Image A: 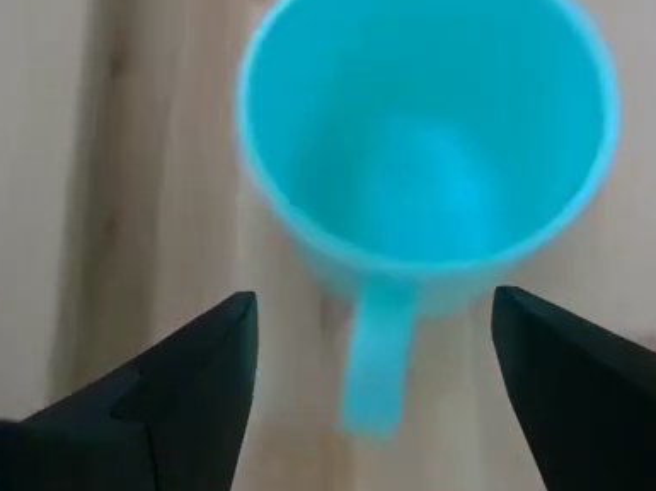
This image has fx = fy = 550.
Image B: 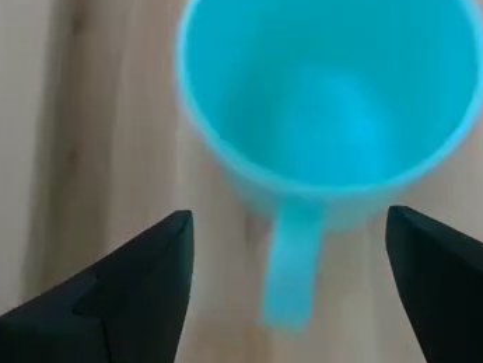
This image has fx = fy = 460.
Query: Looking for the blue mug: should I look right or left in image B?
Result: Right.
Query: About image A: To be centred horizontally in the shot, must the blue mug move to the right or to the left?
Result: Left.
